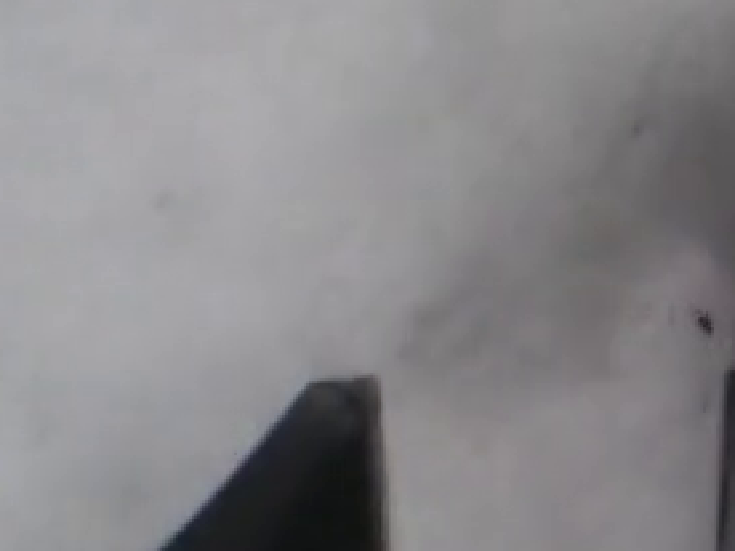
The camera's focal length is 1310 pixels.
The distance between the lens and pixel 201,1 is 16.4 centimetres.
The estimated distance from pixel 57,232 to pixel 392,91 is 4.4 centimetres.
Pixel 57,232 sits 16.8 centimetres from the camera.
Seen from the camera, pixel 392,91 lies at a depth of 16.5 centimetres.
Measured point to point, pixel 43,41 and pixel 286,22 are 2.9 centimetres apart.
